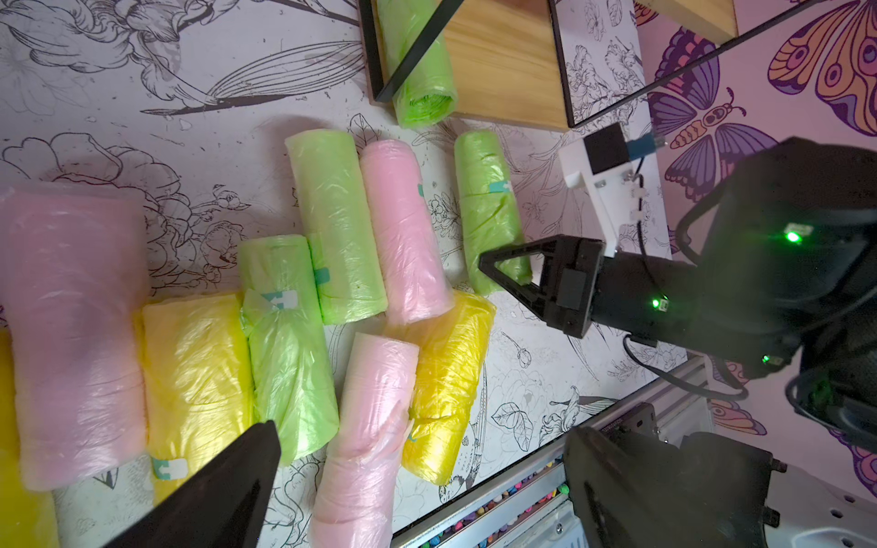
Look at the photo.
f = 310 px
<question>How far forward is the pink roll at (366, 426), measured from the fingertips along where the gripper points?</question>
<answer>About 84 millimetres.</answer>
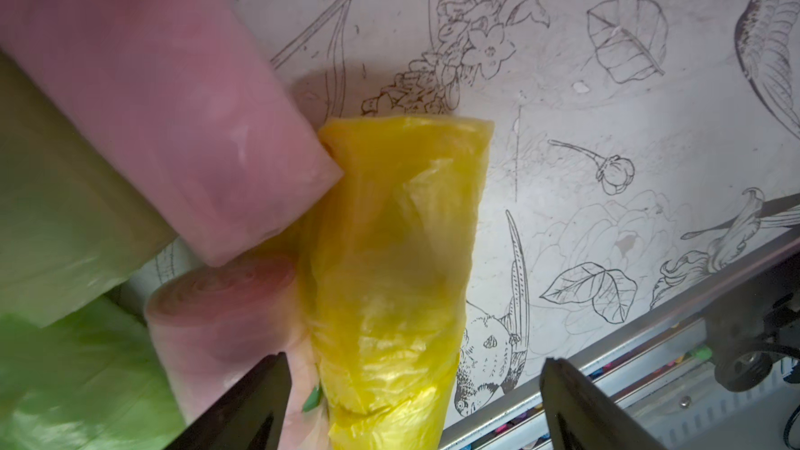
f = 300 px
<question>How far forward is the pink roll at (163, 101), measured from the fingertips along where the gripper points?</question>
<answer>About 15 millimetres.</answer>
